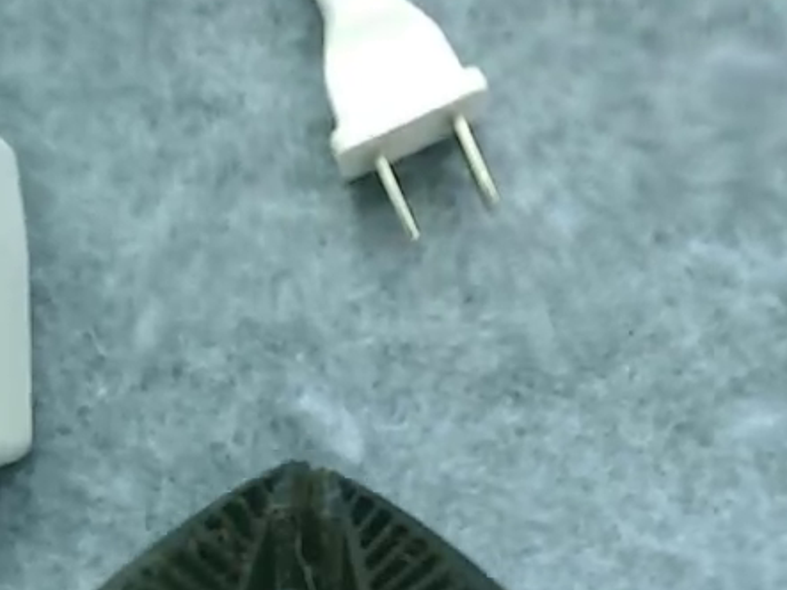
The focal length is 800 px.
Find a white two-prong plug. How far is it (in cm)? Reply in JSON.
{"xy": [402, 91], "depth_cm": 11.3}
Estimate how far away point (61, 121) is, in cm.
12.7
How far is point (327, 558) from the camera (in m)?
0.114
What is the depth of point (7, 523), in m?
0.125
